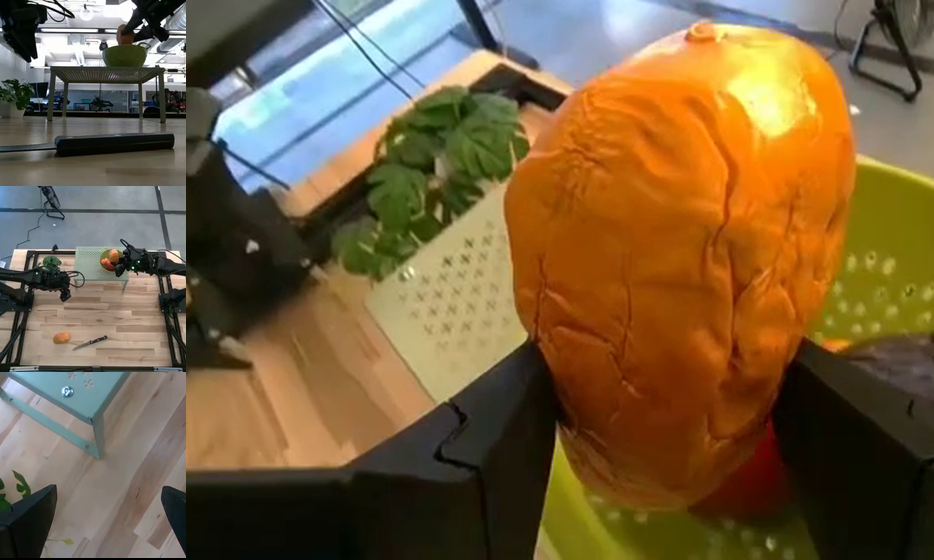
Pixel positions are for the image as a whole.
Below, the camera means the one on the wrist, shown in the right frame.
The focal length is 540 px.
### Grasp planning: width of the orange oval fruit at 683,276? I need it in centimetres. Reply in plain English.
I'd estimate 5.3cm.

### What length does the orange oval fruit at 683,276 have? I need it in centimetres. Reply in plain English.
8.4cm.

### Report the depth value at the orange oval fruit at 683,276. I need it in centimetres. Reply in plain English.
It's 7.5cm away.

